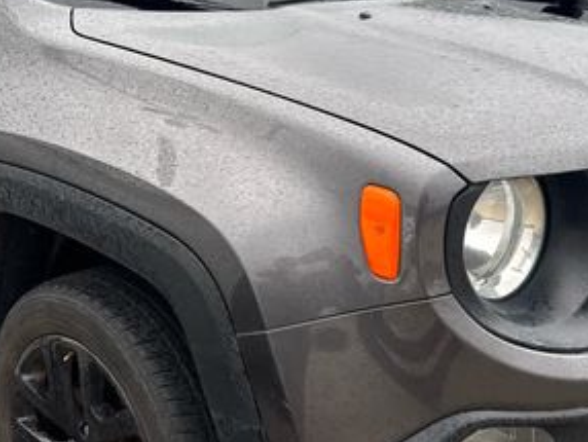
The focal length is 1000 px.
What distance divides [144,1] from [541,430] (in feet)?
4.33

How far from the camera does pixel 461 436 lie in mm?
1688

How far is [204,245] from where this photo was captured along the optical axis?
5.72 ft

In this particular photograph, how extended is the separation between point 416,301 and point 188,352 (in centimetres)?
52

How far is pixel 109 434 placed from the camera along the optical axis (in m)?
2.06

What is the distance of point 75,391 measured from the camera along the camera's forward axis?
2.15m

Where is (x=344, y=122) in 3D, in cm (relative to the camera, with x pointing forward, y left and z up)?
(175, -9, 17)

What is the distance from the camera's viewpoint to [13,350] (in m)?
2.25

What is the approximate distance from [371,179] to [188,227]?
346mm

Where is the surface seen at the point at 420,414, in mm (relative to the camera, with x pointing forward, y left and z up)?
(1683, -210, -323)

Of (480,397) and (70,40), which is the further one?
(70,40)

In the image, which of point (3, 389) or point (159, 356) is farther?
point (3, 389)

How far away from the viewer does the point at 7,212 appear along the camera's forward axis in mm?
2207

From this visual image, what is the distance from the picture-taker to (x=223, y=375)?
1.77m

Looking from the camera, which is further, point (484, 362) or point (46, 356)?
point (46, 356)

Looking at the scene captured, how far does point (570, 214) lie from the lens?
1848mm

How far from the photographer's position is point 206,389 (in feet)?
5.95

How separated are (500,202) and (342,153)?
311 millimetres

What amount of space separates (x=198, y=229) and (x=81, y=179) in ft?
1.12

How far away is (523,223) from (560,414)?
34 centimetres

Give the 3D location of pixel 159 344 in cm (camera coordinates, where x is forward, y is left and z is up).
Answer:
(194, 26, -24)
